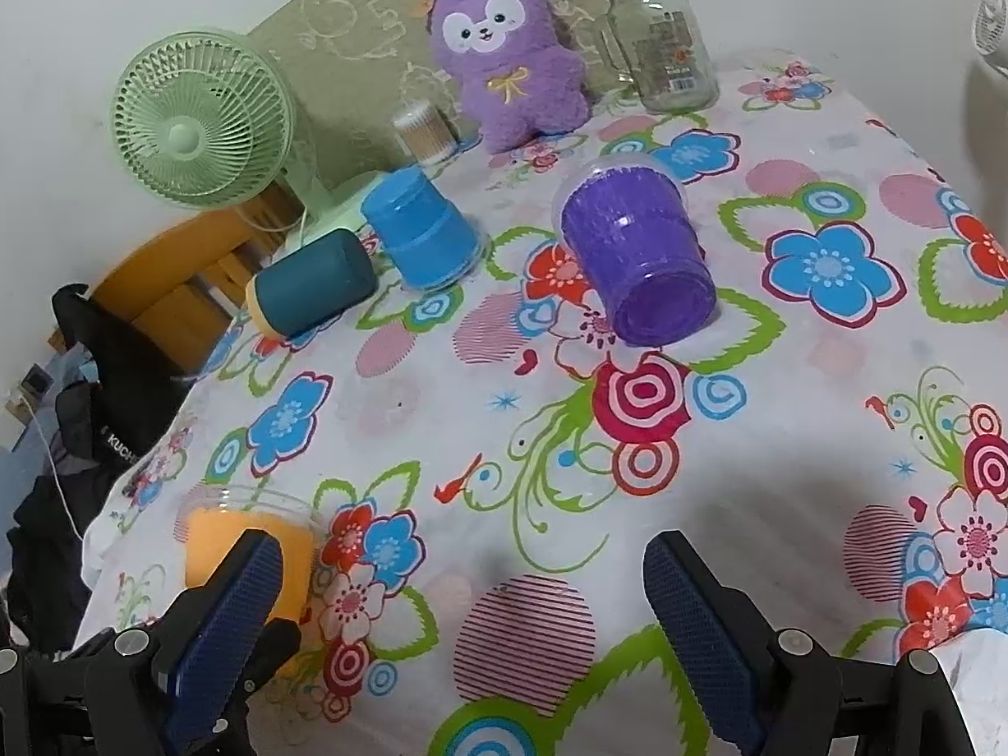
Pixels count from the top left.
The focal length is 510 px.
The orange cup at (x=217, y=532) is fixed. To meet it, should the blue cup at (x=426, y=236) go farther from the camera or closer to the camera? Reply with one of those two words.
closer
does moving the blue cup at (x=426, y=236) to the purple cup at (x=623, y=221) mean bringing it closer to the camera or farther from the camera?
closer
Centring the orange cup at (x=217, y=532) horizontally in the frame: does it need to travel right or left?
right
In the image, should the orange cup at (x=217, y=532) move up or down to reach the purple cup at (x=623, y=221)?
up
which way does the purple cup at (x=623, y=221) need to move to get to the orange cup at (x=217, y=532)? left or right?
left
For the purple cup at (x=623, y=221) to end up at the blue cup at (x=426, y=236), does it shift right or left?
left
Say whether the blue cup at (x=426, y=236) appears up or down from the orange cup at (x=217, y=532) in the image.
up
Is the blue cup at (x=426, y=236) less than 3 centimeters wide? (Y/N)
N
